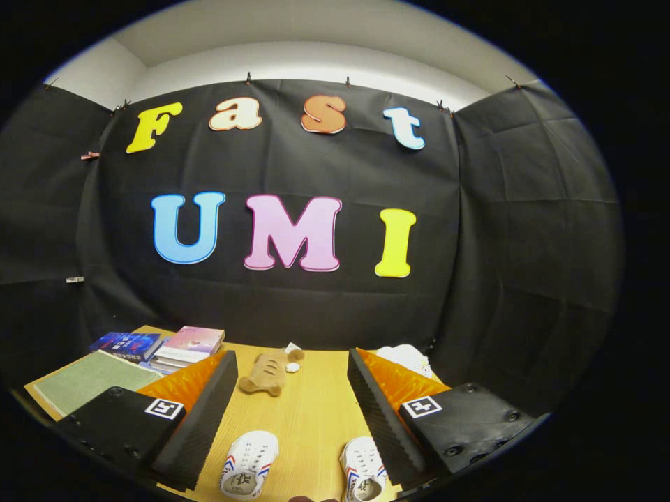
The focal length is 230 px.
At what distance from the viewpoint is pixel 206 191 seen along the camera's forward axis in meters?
0.77

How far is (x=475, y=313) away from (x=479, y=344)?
158 mm

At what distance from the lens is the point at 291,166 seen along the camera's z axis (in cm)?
81.1

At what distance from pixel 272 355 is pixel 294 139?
90.5cm

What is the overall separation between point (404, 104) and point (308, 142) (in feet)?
1.97

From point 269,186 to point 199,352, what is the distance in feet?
2.28

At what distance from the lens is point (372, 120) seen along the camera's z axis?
34.04 inches

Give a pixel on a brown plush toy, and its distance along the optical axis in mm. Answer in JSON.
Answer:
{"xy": [267, 371], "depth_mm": 510}

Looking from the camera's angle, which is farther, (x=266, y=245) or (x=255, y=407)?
(x=266, y=245)

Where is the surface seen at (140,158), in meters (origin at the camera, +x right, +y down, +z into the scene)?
(-0.875, -0.525, 0.694)

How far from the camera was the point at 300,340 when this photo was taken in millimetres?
857

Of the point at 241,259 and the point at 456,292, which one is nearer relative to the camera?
the point at 241,259

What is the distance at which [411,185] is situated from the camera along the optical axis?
902 millimetres

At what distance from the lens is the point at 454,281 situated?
0.95 meters

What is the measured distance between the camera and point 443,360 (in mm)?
910

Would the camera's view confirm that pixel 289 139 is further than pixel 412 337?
No

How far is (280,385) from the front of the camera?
49.2cm

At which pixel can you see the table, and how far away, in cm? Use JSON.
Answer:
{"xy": [312, 411], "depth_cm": 42.4}

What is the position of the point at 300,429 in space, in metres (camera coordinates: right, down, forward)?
(-0.052, 0.449, 0.348)

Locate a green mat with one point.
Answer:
(88, 380)
